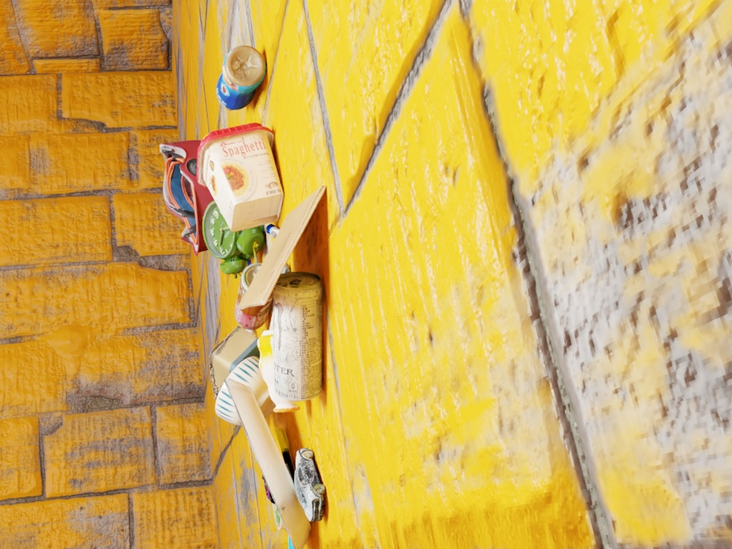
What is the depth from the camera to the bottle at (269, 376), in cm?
98.3
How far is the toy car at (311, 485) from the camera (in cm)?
96.7
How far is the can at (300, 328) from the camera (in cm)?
88.2
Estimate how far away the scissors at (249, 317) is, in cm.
142.6
